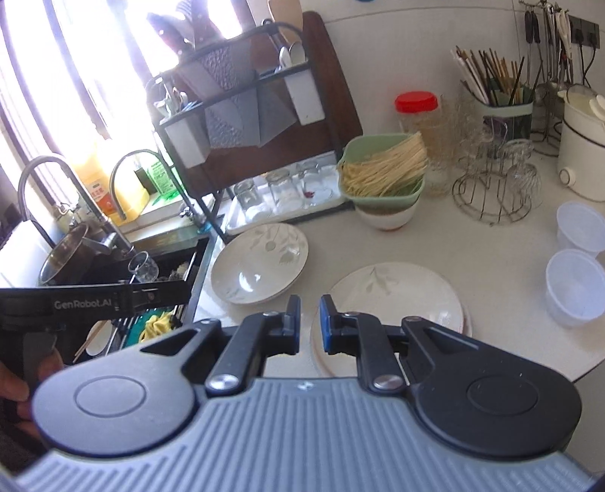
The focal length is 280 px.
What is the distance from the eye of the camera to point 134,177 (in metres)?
0.763

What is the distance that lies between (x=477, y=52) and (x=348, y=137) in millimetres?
392

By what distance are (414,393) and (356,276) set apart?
0.335m

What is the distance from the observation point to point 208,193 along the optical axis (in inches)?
23.89

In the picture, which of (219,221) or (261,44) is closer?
(261,44)

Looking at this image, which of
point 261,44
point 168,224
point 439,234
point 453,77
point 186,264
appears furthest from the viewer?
point 168,224

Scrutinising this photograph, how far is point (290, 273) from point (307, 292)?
4.6 centimetres

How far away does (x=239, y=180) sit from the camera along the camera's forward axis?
0.591 metres

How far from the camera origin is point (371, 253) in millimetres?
453

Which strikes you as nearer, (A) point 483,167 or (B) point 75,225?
(A) point 483,167

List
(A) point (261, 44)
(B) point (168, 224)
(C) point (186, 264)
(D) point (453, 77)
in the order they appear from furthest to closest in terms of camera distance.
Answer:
(B) point (168, 224) > (C) point (186, 264) > (D) point (453, 77) > (A) point (261, 44)

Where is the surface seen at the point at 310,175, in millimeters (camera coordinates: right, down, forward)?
(9, -120, 576)

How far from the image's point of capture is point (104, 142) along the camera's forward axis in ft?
2.094

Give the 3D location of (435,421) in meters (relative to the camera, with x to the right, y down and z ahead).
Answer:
(0.024, 0.036, 0.039)

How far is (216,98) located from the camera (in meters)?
0.398

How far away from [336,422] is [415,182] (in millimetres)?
400

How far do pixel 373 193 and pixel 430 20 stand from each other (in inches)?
16.67

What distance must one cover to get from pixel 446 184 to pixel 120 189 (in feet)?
2.795

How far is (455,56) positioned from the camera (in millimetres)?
415

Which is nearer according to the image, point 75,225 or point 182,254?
point 182,254

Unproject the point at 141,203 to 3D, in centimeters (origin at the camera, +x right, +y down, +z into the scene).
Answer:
(-52.7, -9.4, 78.1)

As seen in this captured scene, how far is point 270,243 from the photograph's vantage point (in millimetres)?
536

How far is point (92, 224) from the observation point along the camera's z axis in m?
0.741
